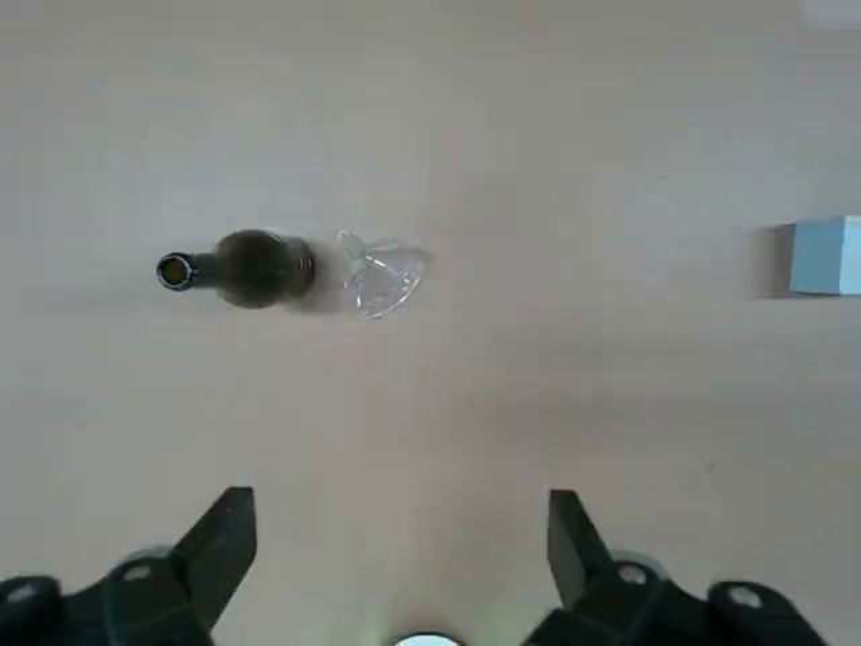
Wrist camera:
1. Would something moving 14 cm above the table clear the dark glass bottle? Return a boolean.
False
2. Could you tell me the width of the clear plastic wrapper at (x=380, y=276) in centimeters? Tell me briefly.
It measures about 9.5 cm.
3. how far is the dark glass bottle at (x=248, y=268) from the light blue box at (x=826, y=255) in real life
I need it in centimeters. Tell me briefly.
~66.8 cm
